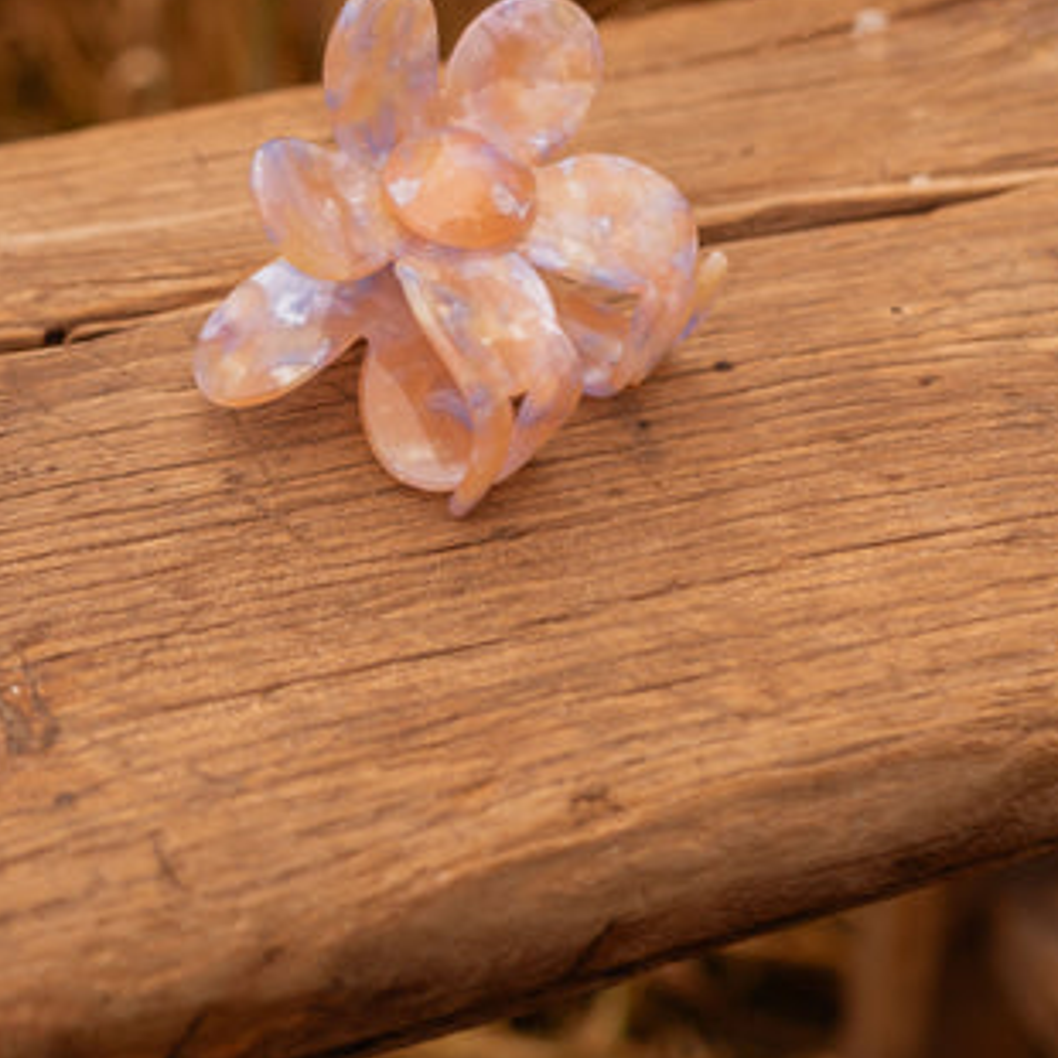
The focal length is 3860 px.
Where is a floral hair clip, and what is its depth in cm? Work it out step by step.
Location: (455, 240)
Edges: (407, 479), (510, 1)
Size in pixels = √((510 − 407)² + (479 − 1)²) = 489 px
Physical size ≈ 6.7 cm
Depth = focal length × physical size / size in pixels = 3860 × 6.7 / 489 = 52.9 cm
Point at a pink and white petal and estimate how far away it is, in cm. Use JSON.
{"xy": [380, 63], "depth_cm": 52.7}
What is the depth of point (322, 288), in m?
0.528
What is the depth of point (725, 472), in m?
0.533
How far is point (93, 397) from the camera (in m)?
0.543
